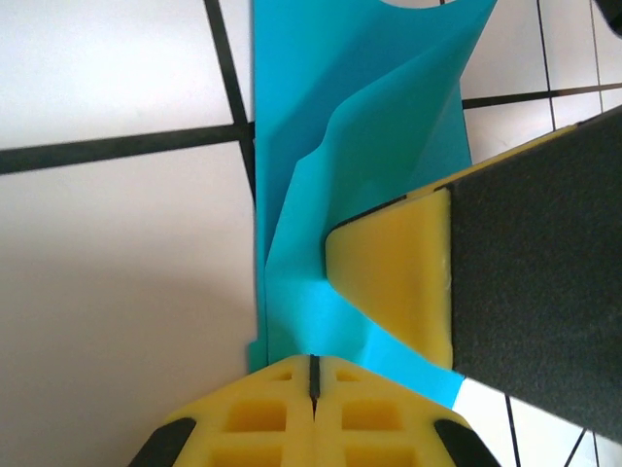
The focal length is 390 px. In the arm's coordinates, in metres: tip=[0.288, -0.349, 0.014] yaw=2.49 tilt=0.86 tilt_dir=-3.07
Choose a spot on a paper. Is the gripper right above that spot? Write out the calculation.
Paper: at (360, 106)
Where the gripper would land: (300, 370)
Error right in the image ≈ 0.015 m
Error up in the image ≈ 0.071 m
Image right, in the arm's axes = (cos(yaw), sin(yaw)) = (cos(2.49), sin(2.49)) = (-0.795, 0.606)
Image up, in the arm's axes = (-sin(yaw), cos(yaw)) = (-0.606, -0.795)
Move = error right × image right + error up × image up = 0.015 × (-0.795, 0.606) + 0.071 × (-0.606, -0.795) = (-0.055, -0.047) m
Goal = tip + move = (0.288, -0.349) + (-0.055, -0.047) = (0.233, -0.396) m
Distance to move = √((-0.055)² + (-0.047)²) = 0.072 m
Lined up (within 0.02 m)? 0.072 ≥ 0.02, so no
